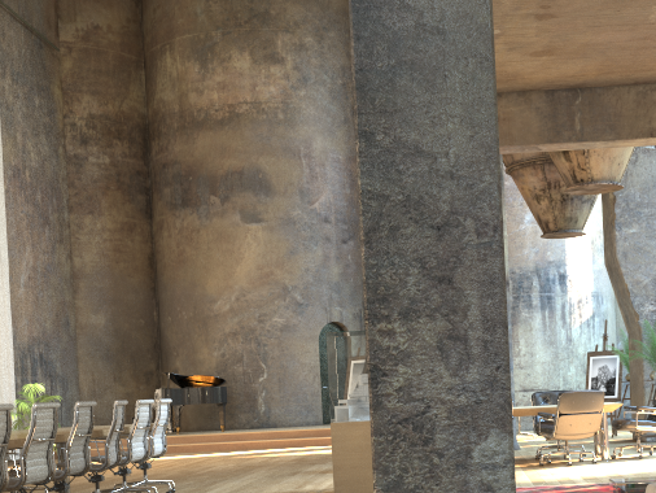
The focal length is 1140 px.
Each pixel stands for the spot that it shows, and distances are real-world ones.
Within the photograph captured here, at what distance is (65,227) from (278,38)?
244 inches

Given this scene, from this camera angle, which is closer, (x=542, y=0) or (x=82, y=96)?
(x=542, y=0)

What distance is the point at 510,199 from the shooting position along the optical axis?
2472 centimetres

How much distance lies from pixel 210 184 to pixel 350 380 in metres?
27.6

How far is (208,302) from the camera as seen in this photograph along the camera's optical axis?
83.3 ft

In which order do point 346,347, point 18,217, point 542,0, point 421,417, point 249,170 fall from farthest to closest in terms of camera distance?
point 346,347 → point 249,170 → point 18,217 → point 542,0 → point 421,417

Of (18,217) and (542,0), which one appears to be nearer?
(542,0)

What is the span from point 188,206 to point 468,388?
22642mm

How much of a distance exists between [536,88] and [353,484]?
4.24 meters

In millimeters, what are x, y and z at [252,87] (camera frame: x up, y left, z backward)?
(3367, 1600, -25684)

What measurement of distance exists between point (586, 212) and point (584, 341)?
523cm

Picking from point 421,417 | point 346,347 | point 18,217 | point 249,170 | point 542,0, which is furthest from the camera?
point 346,347

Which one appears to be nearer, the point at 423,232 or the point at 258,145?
the point at 423,232

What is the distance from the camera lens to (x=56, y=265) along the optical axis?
24896mm

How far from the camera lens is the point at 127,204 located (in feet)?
88.1

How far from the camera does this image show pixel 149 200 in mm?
27472

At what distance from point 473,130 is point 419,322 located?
0.62 meters

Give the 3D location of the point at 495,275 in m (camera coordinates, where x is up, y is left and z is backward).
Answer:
(-0.09, -0.52, -3.55)

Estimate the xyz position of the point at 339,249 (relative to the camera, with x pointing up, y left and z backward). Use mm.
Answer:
(-92, -259, -25858)

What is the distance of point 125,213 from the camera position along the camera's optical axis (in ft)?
87.7

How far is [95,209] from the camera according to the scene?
2629 centimetres

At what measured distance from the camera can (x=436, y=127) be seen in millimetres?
3630

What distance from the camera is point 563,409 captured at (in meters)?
13.0
